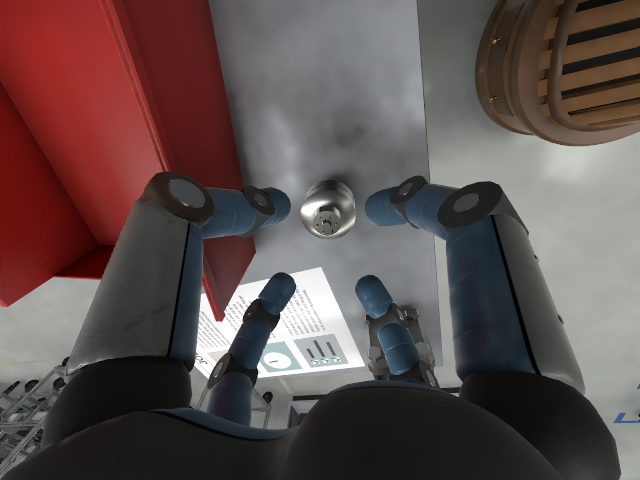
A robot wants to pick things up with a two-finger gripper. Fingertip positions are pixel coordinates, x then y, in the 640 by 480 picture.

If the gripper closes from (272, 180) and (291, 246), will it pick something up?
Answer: No

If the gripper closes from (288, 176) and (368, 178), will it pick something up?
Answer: No

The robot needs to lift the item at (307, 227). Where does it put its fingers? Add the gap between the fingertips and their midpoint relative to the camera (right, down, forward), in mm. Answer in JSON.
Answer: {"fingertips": [[292, 205], [366, 214]], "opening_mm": 71, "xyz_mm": [9, -28, 229]}

